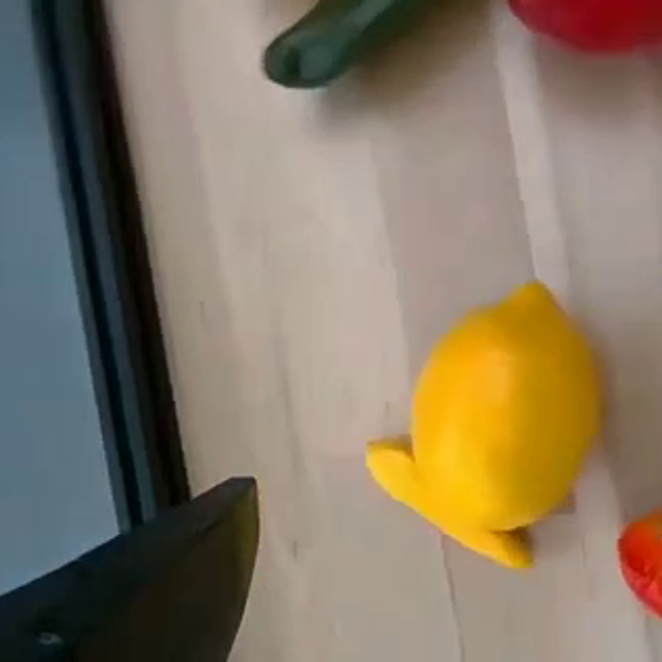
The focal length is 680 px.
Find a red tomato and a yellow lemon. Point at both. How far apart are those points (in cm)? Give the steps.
Red tomato: at (646, 573), depth ≈ 19.8 cm
Yellow lemon: at (508, 395), depth ≈ 18.4 cm
Difference across the image ≈ 6.8 cm
Depth difference = 19.8 - 18.4 = 1.4 cm
Total distance = √(difference across the image² + depth difference²) = √(6.8² + 1.4²) = 6.9 cm
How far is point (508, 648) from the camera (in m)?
0.23
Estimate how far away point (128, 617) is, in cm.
6.5
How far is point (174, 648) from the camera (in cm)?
7.4
